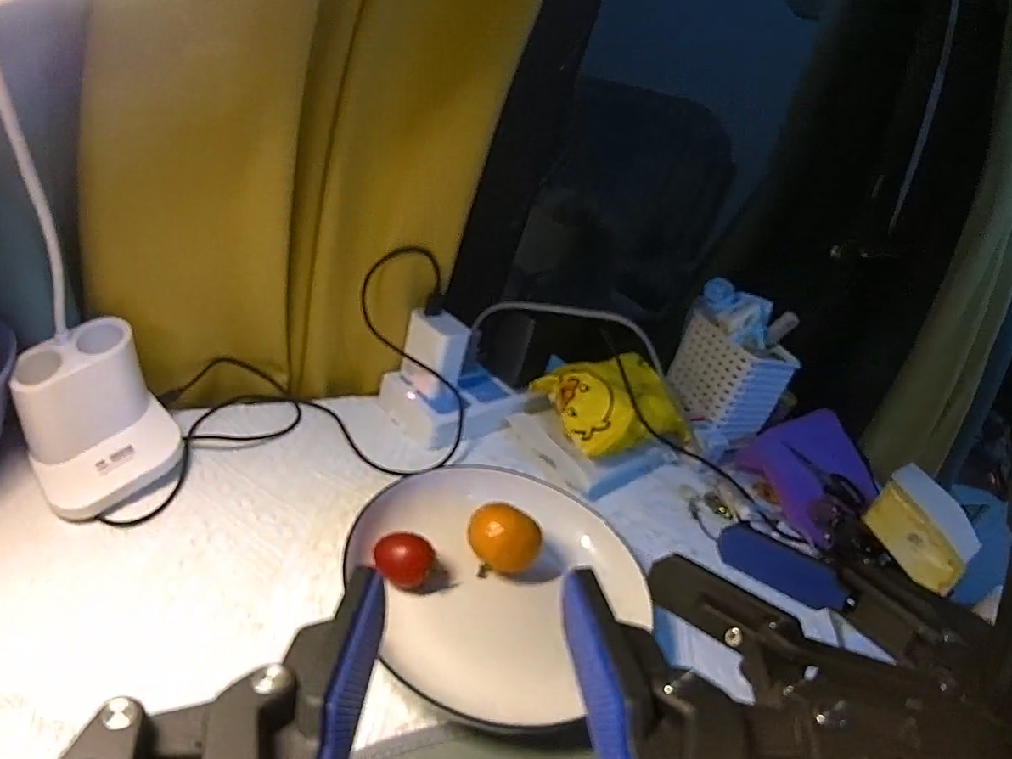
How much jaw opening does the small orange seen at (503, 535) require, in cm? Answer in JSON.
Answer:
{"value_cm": 4.2}
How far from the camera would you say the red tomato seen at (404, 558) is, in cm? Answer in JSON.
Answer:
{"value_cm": 27.1}
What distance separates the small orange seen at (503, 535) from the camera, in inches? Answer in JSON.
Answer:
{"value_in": 11.2}
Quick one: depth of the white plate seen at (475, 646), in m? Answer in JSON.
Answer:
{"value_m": 0.264}
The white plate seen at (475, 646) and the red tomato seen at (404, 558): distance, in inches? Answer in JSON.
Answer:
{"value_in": 2.4}
